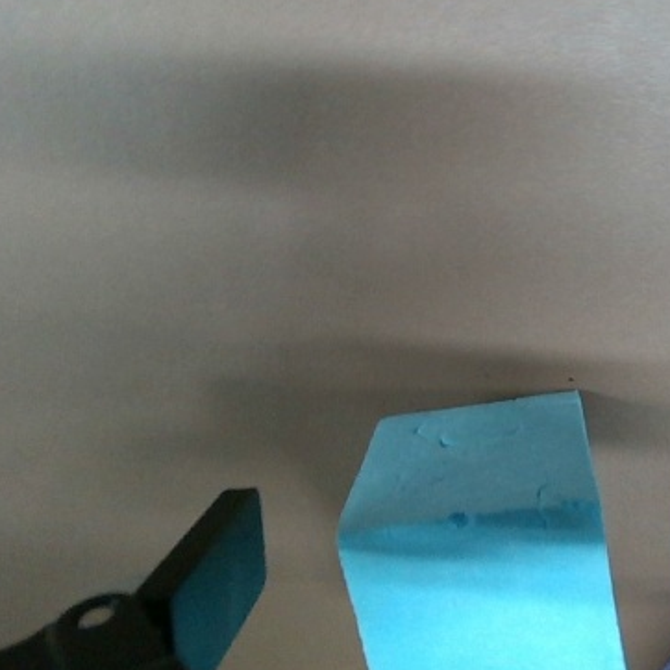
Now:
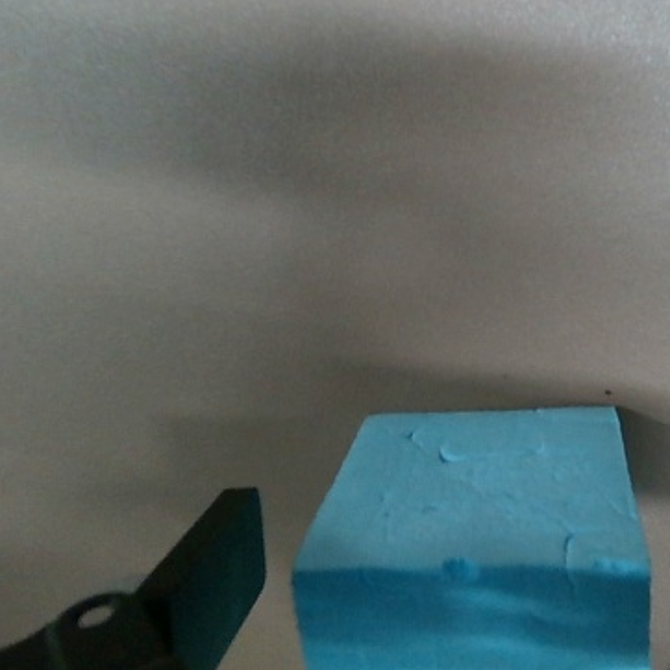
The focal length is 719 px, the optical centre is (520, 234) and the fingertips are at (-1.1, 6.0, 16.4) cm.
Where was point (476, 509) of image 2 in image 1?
[470, 477]
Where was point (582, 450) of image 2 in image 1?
[551, 427]
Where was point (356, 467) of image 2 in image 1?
[376, 456]
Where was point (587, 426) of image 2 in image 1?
[556, 408]
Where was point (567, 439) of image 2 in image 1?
[540, 420]
